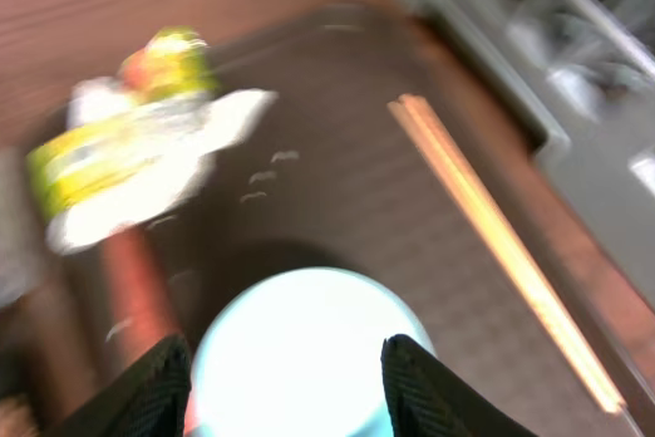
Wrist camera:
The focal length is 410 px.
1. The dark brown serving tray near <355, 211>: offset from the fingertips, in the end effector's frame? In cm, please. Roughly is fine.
The gripper should go 5 cm to the right, 5 cm down and 19 cm forward.
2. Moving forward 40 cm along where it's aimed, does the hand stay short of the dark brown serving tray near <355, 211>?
nope
